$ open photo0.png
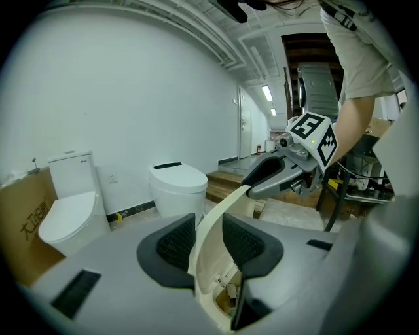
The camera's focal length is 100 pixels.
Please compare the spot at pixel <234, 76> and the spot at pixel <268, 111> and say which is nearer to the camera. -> Closer: the spot at pixel <234, 76>
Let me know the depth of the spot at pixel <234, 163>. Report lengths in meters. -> 2.16 meters from the camera.
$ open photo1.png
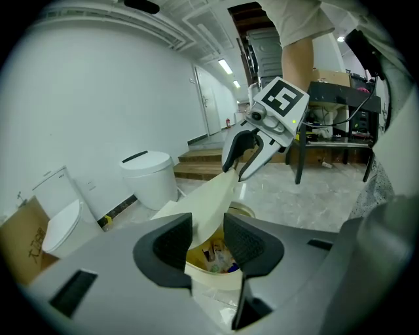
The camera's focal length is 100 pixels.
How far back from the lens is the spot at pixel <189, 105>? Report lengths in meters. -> I'd say 1.99 meters.
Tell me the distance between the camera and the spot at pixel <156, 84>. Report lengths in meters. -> 1.24 meters or so.
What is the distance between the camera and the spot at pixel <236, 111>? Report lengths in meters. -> About 5.26 meters.
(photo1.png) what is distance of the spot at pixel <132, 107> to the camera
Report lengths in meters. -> Around 1.00 meters.
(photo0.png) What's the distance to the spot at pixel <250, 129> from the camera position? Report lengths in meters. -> Around 3.12 meters.
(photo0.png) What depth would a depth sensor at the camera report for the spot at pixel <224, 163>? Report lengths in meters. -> It's about 2.17 meters away.
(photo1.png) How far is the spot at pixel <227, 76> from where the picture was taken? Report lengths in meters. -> About 3.64 meters.
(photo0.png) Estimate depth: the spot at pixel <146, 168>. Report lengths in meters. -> Roughly 1.02 meters from the viewpoint.
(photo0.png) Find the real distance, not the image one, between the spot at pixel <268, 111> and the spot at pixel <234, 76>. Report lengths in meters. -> The distance is about 3.63 meters.
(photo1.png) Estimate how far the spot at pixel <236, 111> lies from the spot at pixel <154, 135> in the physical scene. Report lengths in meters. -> Just about 5.39 meters.
